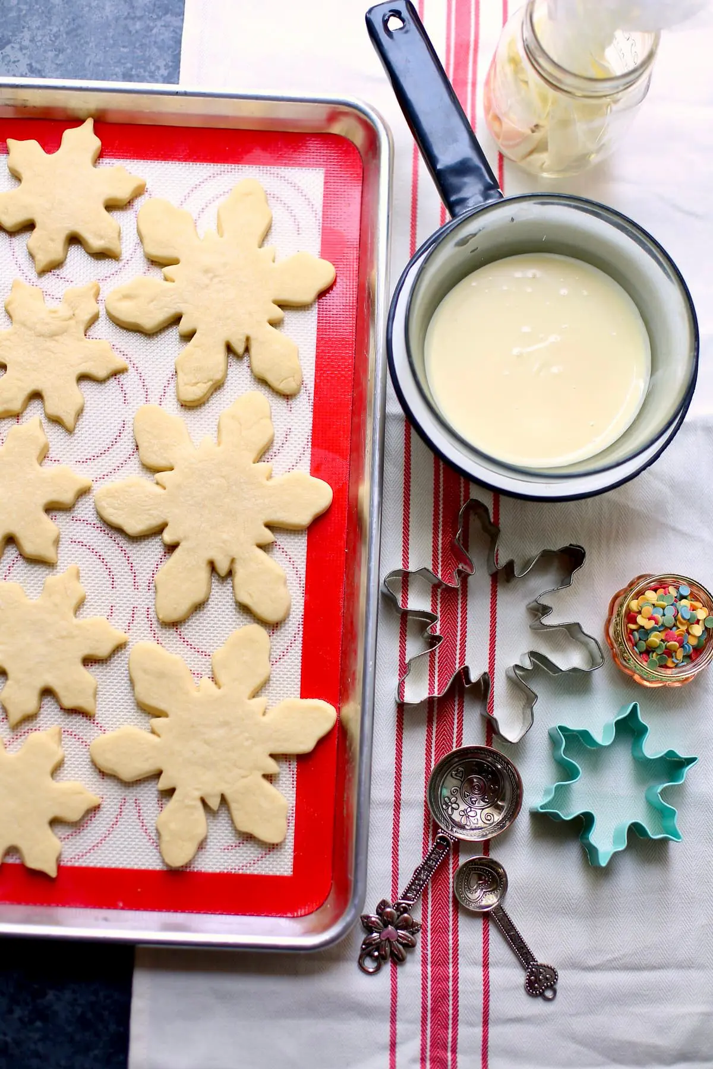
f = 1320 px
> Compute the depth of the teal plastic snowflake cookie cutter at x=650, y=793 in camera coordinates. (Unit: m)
0.645 m.
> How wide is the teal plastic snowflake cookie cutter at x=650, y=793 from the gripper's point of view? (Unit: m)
Close to 0.082 m.
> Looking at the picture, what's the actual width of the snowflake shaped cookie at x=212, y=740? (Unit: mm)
Maybe 114 mm.
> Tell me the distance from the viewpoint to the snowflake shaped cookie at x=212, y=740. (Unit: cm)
About 62.2 cm from the camera.
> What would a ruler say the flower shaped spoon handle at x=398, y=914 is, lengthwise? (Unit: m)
Looks like 0.077 m.
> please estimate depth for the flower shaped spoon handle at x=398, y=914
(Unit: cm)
Maybe 63.1 cm.
